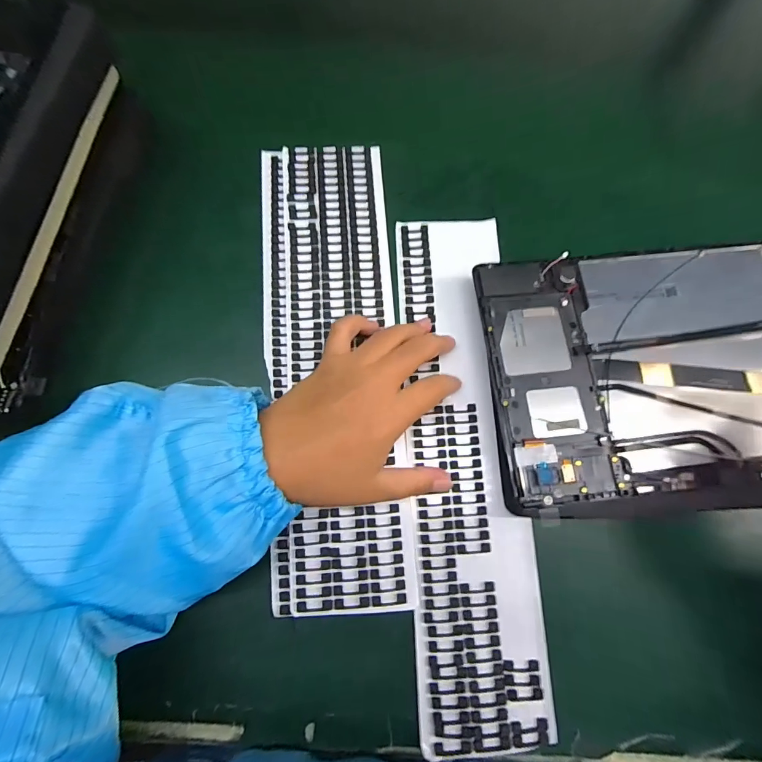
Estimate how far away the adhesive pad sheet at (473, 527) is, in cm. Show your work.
Endpoints: (447, 222), (490, 756)
True span ≈ 33.3 cm
Span in pixels = √((490 − 447)² + (756 − 222)²) = 536 px
Focal length ≈ 410 px
Distance = focal length × true span / span in pixels = 410 × 33.3 / 536 = 25.5 cm
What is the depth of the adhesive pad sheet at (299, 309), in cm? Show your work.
Endpoints: (327, 145), (342, 615)
True span ≈ 30.7 cm
Span in pixels = √((342 − 327)² + (615 − 145)²) = 470 px
Distance = focal length × true span / span in pixels = 410 × 30.7 / 470 = 26.8 cm
